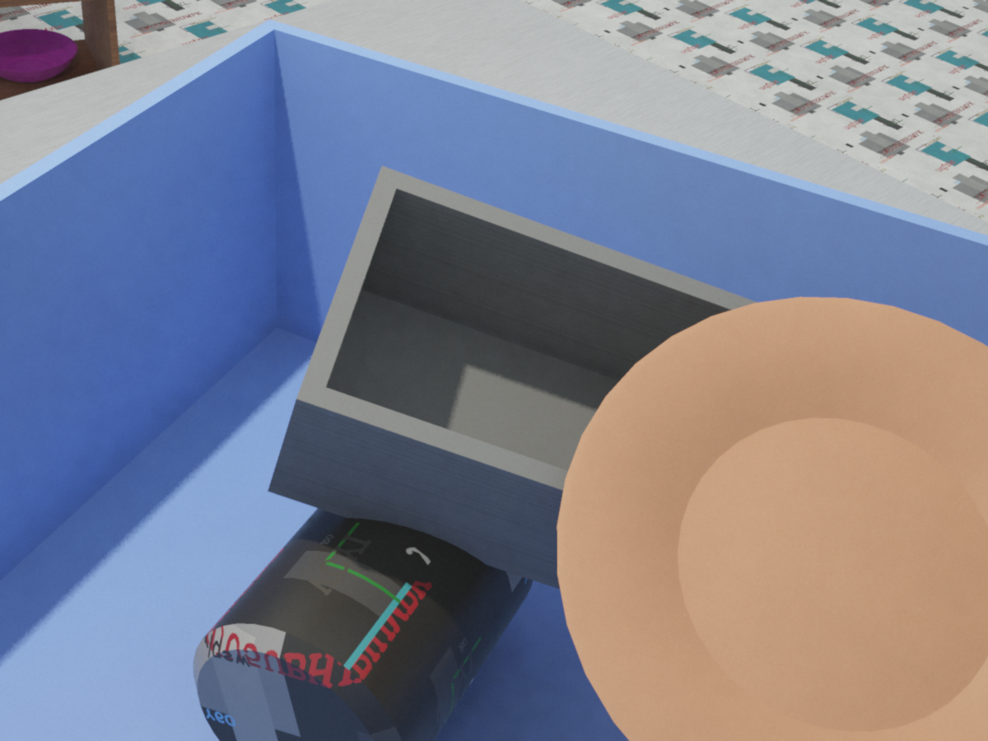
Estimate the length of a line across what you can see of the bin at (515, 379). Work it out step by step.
Real size ≈ 12.0 cm
Edges: (456, 545), (569, 233)
Size in the image = √((569 - 456)² + (545 - 233)²) = 332 px
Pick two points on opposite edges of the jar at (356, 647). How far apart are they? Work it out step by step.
Real size ≈ 8.3 cm
Edges: (253, 581), (452, 710)
Size in the image = √((452 - 253)² + (710 - 581)²) = 237 px
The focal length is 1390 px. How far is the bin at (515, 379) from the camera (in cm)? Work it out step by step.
Distance = focal length · real size / size in the image = 1390 · 12.0 / 332 = 50.2 cm
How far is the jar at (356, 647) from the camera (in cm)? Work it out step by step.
Distance = focal length · real size / size in the image = 1390 · 8.3 / 237 = 48.7 cm
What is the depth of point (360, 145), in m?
0.640
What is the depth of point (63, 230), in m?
0.535
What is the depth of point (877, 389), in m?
0.471
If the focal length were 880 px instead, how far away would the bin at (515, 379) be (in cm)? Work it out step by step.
Distance = focal length · real size / size in the image = 880 · 12.0 / 332 = 31.8 cm
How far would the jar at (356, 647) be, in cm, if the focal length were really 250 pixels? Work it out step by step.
Distance = focal length · real size / size in the image = 250 · 8.3 / 237 = 8.8 cm
